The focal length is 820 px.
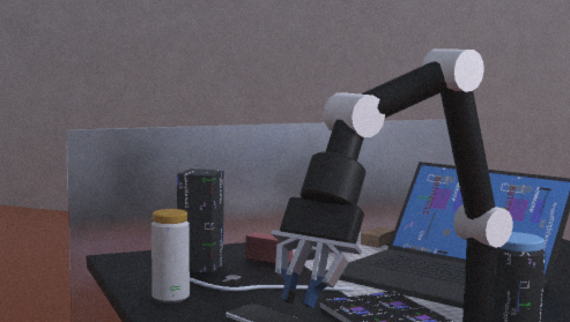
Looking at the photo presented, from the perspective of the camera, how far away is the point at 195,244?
1581mm

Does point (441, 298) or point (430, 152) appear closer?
point (441, 298)

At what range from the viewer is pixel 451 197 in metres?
1.72

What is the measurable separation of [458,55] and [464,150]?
0.13 metres

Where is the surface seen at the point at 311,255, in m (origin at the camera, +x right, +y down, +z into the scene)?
(0.055, 0.195, 1.689)

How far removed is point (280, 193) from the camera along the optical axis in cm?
203.9

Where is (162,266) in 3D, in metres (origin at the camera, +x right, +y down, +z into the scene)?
(-0.208, 0.179, 1.383)

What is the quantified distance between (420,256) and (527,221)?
223mm

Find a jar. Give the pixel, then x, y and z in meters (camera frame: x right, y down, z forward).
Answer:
(519, 284), at (0.358, 0.189, 1.259)

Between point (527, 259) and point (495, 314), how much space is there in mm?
104

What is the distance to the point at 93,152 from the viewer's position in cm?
184.5

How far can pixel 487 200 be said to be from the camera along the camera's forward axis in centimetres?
111.7

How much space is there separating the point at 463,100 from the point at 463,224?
182mm

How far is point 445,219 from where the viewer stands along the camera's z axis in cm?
170.4

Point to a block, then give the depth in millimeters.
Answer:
[263, 247], 1673 millimeters

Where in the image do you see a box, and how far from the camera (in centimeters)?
(204, 216), 156.9 centimeters

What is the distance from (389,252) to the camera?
5.630 ft

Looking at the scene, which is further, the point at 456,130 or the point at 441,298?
the point at 441,298

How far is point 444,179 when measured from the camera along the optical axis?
5.754 feet
